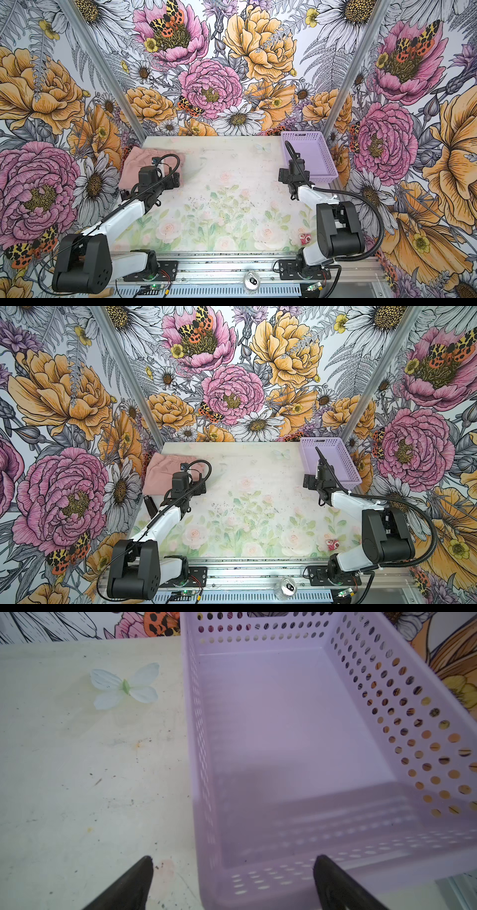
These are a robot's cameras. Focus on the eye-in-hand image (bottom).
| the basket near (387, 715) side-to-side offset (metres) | 0.20 right |
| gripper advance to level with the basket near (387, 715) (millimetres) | 160 |
